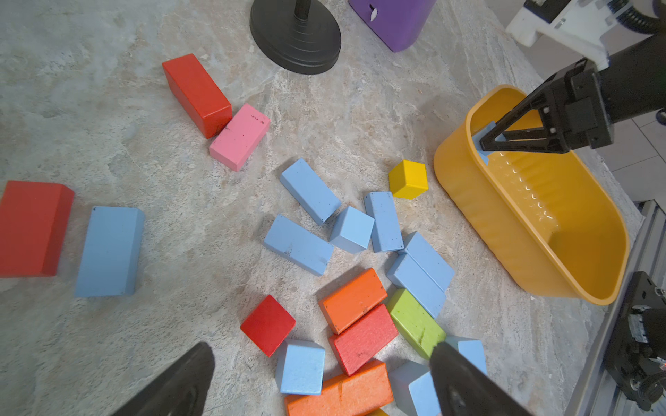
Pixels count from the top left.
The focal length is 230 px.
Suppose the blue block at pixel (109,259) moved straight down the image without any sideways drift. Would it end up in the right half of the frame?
No.
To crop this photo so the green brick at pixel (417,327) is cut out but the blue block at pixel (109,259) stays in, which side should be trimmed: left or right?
Right.
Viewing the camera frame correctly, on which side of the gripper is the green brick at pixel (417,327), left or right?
Right.
